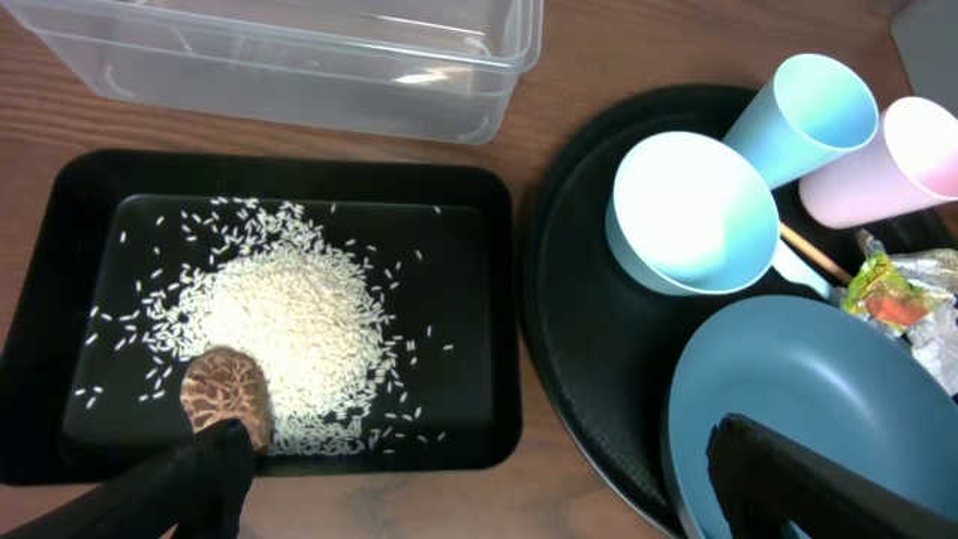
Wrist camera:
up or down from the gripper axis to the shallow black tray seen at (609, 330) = down
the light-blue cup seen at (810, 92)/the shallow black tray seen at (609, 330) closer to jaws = the shallow black tray
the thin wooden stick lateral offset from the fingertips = right 0.240 m
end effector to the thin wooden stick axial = 0.281 m
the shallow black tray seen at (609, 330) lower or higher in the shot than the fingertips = higher
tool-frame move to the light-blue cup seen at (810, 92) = right 0.238 m, up 0.034 m, forward 0.300 m
